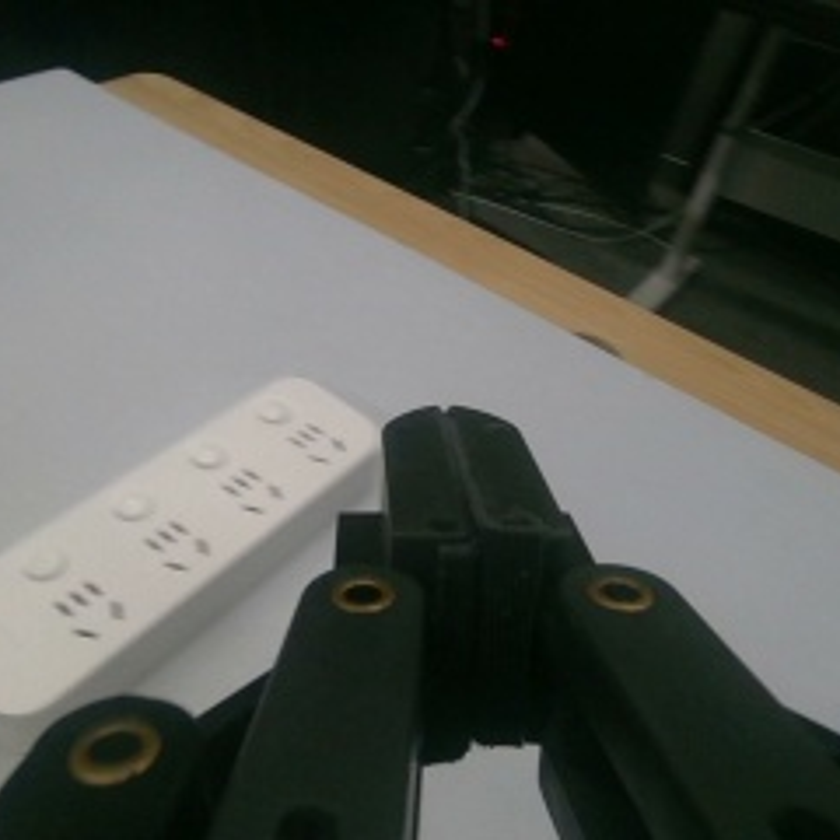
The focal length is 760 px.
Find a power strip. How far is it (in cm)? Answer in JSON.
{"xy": [54, 624], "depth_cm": 28.3}
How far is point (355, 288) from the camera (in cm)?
51.5
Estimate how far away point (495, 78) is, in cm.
218.1
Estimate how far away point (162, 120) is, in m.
0.67
